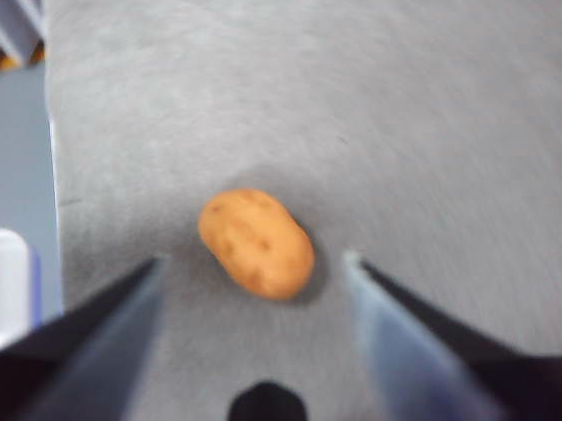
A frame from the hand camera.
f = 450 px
Before I do anything, I need to know how wide the orange-brown potato is.
Options: 0.9 inches | 2.3 inches | 1.5 inches
=> 2.3 inches
Before I go further, how long is the orange-brown potato?
Options: 5.5 inches | 8.7 inches | 13.8 inches | 3.5 inches
=> 3.5 inches
If I drew a straight line from the dark grey table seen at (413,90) to the orange-brown potato seen at (256,242), how long would it be?
Options: 16.8 inches | 8.5 inches
=> 8.5 inches
